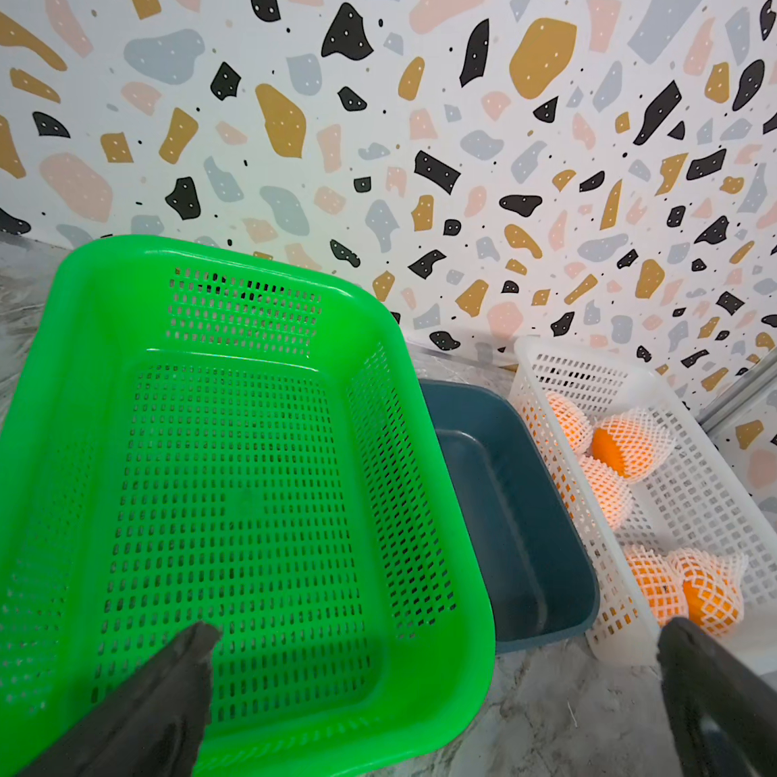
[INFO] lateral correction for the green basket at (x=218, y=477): Left
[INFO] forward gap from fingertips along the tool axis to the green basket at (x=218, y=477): 23.1 centimetres
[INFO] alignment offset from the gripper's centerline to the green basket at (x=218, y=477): Left 17.1 centimetres, down 13.5 centimetres
